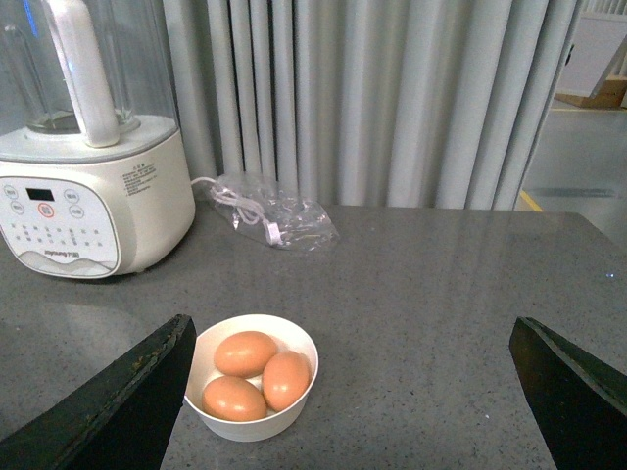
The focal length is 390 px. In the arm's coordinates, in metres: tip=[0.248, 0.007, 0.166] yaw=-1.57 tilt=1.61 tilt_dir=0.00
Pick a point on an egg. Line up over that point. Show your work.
Egg: pixel (286, 379)
Going straight down, the gripper lands: below the image
Error right in the image ≈ -0.036 m
Error up in the image ≈ 0.158 m
Image right, in the arm's axes = (cos(yaw), sin(yaw)) = (cos(-1.57), sin(-1.57)) = (0.001, -1.000)
Image up, in the arm's axes = (-sin(yaw), cos(yaw)) = (1.000, 0.001)
Move = error right · image right + error up · image up = -0.036 · (0.001, -1.000) + 0.158 · (1.000, 0.001) = (0.158, 0.036) m
New position = tip + move = (0.248, 0.007) + (0.158, 0.036) = (0.406, 0.043) m
Distance to move = √(0.158² + 0.036²) = 0.162 m
Lined up before moving (within 0.02 m)? 0.162 ≥ 0.02, so no
